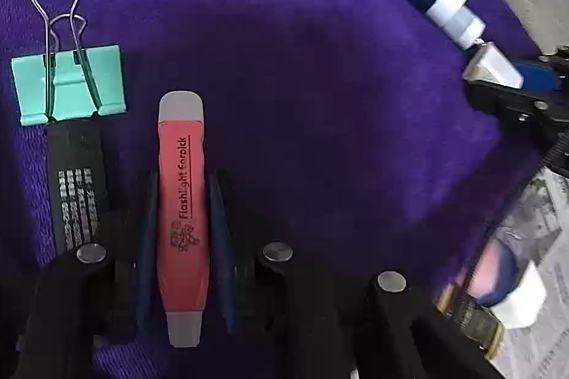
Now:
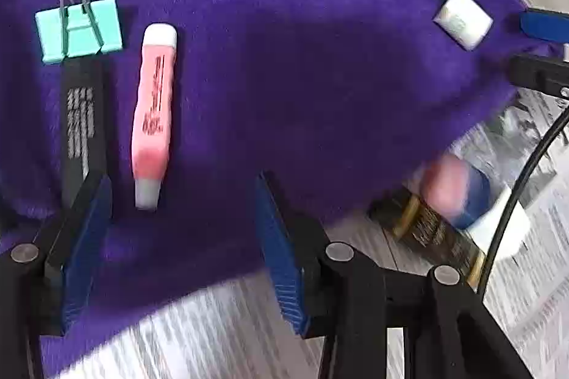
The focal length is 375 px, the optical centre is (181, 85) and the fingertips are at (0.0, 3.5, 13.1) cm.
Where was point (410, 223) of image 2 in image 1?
[445, 308]
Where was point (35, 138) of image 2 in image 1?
[12, 227]
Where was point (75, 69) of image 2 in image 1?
[64, 139]
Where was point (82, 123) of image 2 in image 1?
[81, 218]
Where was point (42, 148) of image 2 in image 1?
[23, 242]
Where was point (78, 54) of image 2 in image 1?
[67, 116]
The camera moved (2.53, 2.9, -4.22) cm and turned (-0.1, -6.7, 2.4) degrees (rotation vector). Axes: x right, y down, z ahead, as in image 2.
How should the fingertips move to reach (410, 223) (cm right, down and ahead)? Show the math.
Same point in image 1: (445, 308)
Lens distortion: too large to triangulate
Estimated depth ≈ 13.9 cm
Right of the camera ≈ 10.4 cm
Down from the camera ≈ 6.3 cm
From the fingertips = (right, down, depth) − fingertips = (10.4, 6.3, 13.9) − (0.0, 3.5, 13.1) = (10.4, 2.8, 0.8) cm
Between the fingers? no
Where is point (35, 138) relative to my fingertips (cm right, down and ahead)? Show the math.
Same point in image 1: (12, 227)
Lens distortion: too large to triangulate
Estimated depth ≈ 15.8 cm
Right of the camera ≈ -6.6 cm
Down from the camera ≈ 2.4 cm
From the fingertips = (right, down, depth) − fingertips = (-6.6, 2.4, 15.8) − (0.0, 3.5, 13.1) = (-6.6, -1.1, 2.7) cm
Between the fingers? no
